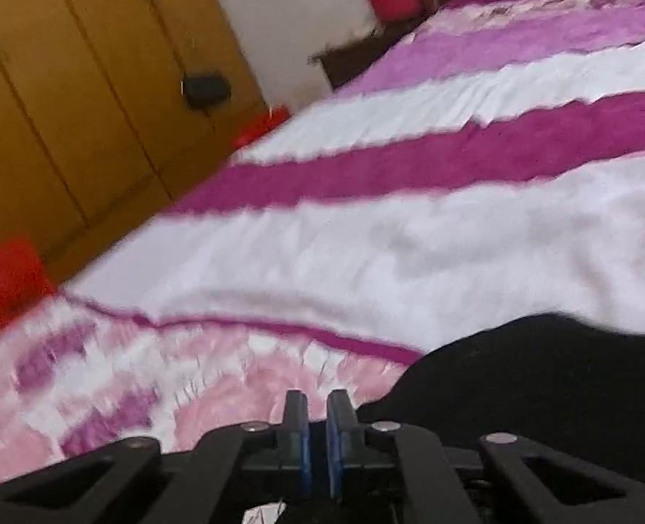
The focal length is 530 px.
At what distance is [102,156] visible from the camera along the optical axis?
1.976 meters

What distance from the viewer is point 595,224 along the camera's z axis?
1.062 feet

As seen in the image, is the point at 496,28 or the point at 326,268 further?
the point at 496,28

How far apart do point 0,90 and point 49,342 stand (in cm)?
155.2

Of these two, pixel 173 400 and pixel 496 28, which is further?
pixel 496 28

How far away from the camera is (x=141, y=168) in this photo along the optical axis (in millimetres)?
2124

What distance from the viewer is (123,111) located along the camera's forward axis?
2056 millimetres

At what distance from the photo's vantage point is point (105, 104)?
1.988 meters

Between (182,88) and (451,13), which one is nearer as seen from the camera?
(451,13)

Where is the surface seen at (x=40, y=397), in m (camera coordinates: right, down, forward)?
(-0.272, 0.130, 0.454)

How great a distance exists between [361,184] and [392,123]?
22.9 cm

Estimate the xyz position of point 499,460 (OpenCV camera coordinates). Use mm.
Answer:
(29, 33, 81)

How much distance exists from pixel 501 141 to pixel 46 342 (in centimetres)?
56.9

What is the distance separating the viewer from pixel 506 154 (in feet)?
1.637

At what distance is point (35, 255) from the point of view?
1.624m

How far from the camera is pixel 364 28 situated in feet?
6.512

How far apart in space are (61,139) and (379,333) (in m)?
1.885

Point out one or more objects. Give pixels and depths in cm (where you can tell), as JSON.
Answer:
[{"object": "garment", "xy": [624, 406]}, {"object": "red stool", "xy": [7, 277], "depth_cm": 151.8}]
